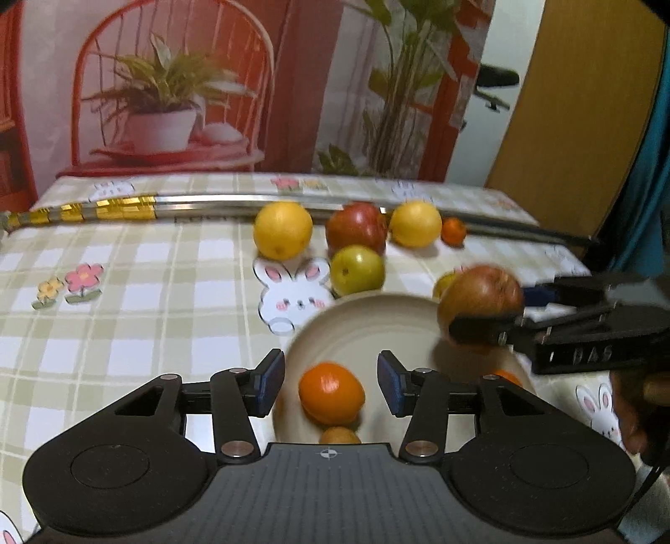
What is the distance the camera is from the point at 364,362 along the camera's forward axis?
0.679 ft

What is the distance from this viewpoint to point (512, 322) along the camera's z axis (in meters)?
0.13

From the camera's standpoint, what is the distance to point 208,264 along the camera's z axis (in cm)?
26.4

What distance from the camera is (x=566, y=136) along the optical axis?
0.46 metres

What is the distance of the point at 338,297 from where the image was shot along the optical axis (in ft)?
0.87

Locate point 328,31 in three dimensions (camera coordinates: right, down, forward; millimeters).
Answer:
(-4, -468, 452)

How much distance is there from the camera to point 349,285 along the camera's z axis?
0.24 metres

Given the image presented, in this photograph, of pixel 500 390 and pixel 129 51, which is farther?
pixel 129 51

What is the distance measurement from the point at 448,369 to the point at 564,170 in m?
0.58

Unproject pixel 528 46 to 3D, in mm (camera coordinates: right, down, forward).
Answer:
(765, -893, 752)

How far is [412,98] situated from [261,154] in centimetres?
36.1

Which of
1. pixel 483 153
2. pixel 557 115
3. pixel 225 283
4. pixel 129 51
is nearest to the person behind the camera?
pixel 225 283

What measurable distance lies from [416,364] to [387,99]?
0.59 metres

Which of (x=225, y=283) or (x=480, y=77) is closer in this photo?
(x=225, y=283)

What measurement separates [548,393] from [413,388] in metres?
0.22

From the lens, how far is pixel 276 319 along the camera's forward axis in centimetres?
23.3

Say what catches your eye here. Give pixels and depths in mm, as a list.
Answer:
- small brown fruit [340,435]: 145 mm
- cream plate [377,327]: 232 mm
- orange [331,393]: 158 mm

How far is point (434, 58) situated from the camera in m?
0.54
